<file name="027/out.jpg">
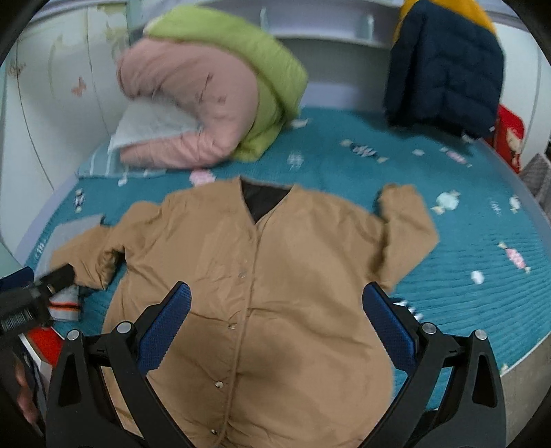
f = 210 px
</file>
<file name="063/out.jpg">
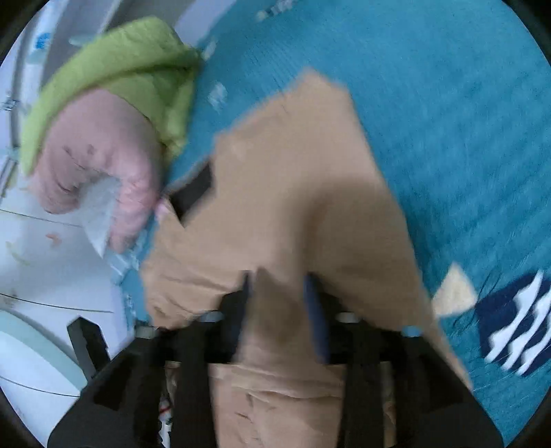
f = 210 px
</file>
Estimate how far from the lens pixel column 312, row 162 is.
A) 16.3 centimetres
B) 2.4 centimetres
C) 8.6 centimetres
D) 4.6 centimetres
A
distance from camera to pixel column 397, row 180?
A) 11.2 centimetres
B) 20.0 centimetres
A
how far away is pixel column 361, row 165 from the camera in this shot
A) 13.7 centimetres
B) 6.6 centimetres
A
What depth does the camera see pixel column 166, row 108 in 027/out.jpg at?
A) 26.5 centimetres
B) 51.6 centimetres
B
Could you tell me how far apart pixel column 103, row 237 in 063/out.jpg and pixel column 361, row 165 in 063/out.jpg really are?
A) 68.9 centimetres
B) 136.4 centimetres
A
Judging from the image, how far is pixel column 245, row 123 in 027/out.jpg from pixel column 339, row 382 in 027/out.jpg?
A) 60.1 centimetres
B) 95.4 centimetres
A
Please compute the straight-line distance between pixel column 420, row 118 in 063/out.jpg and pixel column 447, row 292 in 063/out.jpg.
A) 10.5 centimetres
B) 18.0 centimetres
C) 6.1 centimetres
A
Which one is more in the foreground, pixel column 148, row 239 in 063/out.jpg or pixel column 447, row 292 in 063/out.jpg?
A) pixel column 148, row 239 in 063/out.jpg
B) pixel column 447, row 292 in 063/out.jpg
B
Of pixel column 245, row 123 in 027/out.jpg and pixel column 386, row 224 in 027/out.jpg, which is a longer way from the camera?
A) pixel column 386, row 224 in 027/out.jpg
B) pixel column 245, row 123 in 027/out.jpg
B
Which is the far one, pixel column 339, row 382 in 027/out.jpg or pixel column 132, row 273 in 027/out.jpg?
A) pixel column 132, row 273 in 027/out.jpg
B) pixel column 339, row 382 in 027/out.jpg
A
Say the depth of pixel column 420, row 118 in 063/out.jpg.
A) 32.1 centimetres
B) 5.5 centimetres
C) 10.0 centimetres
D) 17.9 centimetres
C
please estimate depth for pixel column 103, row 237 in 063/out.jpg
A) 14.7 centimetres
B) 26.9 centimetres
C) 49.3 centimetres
C
